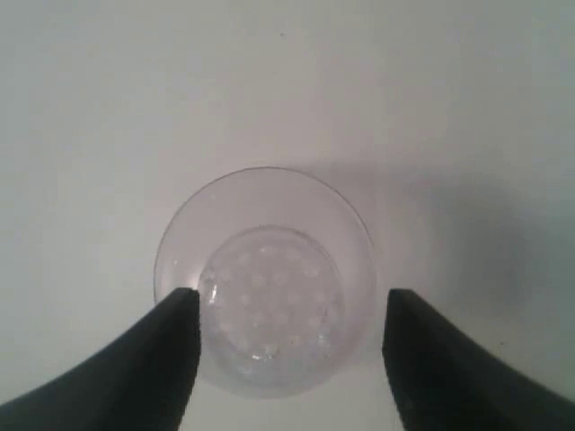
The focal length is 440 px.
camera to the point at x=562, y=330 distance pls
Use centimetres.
I'd say 19.8 cm.
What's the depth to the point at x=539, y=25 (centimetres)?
I'd say 20.4 cm.
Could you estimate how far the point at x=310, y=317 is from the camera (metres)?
That's 0.191 m.
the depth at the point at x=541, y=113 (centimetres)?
Estimated at 20.1 cm.
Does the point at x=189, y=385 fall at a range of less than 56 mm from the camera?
No
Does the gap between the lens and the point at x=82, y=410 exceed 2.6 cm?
Yes
